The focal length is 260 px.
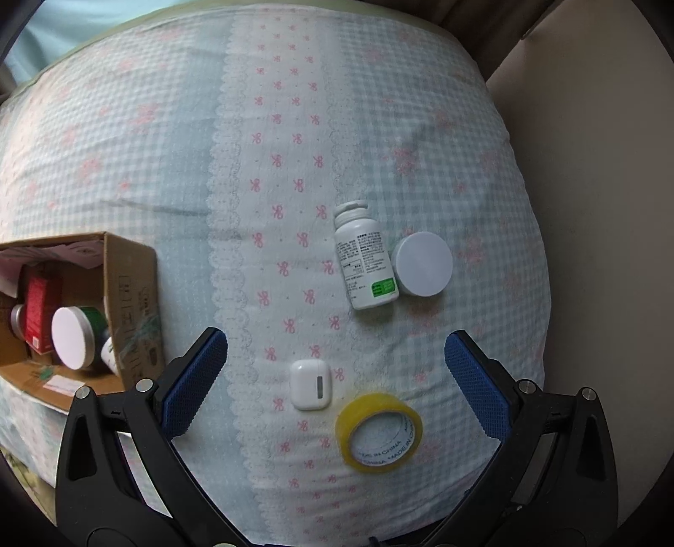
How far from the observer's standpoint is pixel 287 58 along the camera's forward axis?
29.0 centimetres

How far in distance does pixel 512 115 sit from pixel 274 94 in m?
0.603

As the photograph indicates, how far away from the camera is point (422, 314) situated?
0.294 m

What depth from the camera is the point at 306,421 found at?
0.822ft

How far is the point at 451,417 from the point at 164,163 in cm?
48.9

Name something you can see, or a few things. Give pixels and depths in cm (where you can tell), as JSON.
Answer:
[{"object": "beige wall", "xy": [598, 168]}, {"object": "white earbud case", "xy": [311, 384], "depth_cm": 24.5}, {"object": "cardboard box", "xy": [131, 312], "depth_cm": 17.2}, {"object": "yellow tape roll", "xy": [378, 432], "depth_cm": 26.2}, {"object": "white-lidded jar", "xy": [422, 264], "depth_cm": 25.8}, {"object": "white pill bottle", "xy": [365, 259], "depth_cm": 24.2}]

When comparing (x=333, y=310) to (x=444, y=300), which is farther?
(x=444, y=300)

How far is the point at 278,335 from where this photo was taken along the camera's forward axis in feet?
0.850

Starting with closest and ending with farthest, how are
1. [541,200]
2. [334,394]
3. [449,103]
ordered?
1. [334,394]
2. [449,103]
3. [541,200]

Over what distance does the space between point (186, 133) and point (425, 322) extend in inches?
14.62

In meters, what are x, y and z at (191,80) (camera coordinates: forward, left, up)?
(0.257, 0.203, 0.248)

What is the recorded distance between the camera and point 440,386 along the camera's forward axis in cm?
28.4

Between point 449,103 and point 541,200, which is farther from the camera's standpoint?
point 541,200

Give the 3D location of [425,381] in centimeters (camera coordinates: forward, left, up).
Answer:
(28.3, -11.1, -15.3)

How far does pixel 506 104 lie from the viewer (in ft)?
1.619

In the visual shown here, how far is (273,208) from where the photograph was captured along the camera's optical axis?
268 millimetres

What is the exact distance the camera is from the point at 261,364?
9.93 inches

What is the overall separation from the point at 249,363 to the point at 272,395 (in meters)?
0.044
